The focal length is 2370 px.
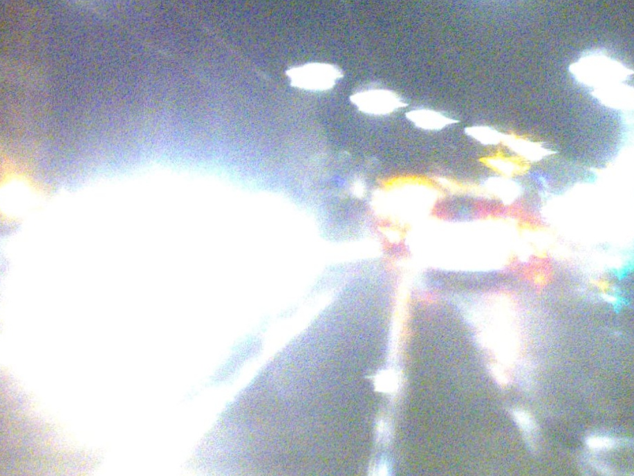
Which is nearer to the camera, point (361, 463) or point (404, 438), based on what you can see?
point (361, 463)

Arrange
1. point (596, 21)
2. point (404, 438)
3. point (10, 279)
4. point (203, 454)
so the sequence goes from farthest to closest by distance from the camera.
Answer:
point (10, 279), point (596, 21), point (404, 438), point (203, 454)

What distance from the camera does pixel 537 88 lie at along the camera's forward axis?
6110 centimetres

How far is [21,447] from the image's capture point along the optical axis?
1602 cm

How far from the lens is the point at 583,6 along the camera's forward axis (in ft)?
199

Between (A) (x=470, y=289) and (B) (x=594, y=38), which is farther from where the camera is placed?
(B) (x=594, y=38)

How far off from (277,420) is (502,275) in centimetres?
3225

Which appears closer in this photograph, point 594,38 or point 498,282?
point 498,282

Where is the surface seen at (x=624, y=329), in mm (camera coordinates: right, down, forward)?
(7941, 2342, 60864)

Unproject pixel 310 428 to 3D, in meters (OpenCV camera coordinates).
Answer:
(-0.05, 1.41, 17.69)

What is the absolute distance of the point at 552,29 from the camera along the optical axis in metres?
60.7

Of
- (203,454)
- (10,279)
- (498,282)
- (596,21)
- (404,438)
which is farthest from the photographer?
(10,279)

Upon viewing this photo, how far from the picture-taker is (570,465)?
14446mm

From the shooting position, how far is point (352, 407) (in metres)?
19.4

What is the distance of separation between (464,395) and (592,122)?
50587mm

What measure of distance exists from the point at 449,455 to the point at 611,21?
46441mm

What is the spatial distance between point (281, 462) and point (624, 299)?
1835 inches

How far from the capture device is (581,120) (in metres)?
61.1

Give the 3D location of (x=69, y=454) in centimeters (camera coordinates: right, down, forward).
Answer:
(-158, 137, 1522)

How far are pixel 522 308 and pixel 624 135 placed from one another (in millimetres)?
12482

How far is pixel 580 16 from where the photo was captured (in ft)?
200

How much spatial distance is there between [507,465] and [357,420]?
3.27 metres

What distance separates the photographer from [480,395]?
20.3m
